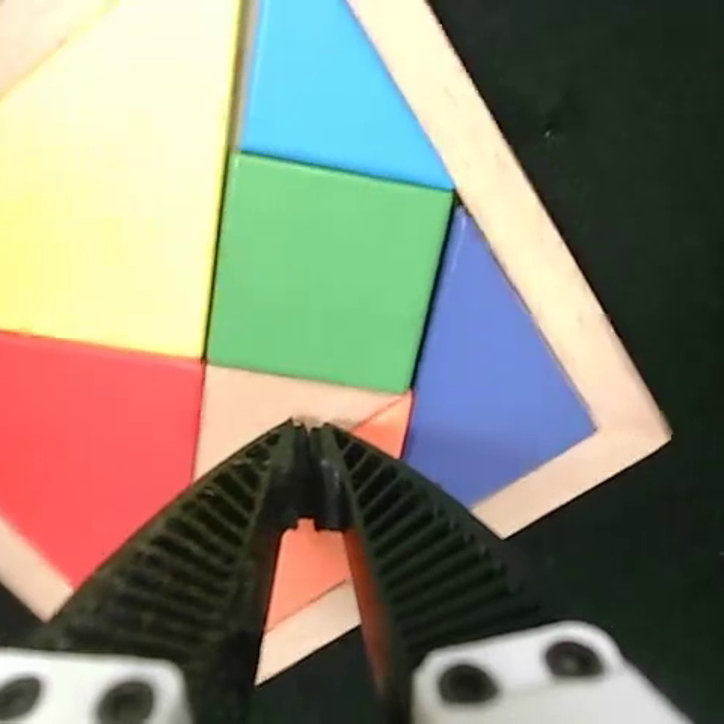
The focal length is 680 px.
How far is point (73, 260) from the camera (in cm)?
11.5
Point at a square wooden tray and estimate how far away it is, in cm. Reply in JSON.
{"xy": [554, 302], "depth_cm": 11.8}
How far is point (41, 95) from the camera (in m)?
0.107
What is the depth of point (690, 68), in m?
0.113
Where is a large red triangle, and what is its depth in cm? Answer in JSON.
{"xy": [38, 438], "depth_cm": 12.6}
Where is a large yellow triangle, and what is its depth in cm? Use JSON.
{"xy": [68, 196], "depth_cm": 11.2}
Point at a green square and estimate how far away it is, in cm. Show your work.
Position in the image: (325, 270)
Edge pixels: (217, 256), (431, 296)
Size in the image = √((431 - 217)² + (296 - 256)²) = 218 px
Physical size ≈ 3.7 cm
Depth = focal length × physical size / size in the image = 680 × 3.7 / 218 = 11.5 cm
